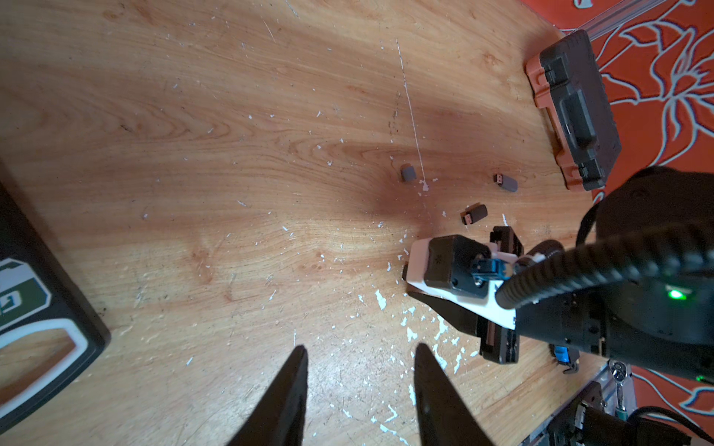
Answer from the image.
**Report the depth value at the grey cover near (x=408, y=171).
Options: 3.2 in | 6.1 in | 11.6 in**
11.6 in

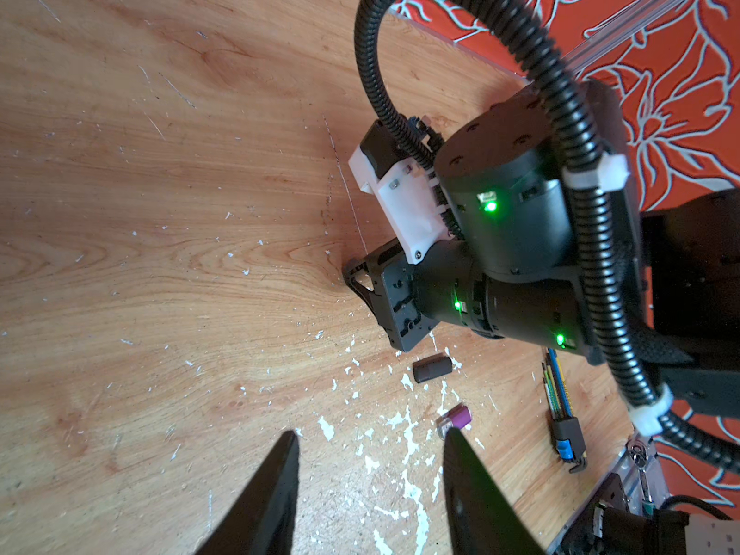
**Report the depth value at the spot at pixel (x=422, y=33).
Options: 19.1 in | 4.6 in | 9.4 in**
19.1 in

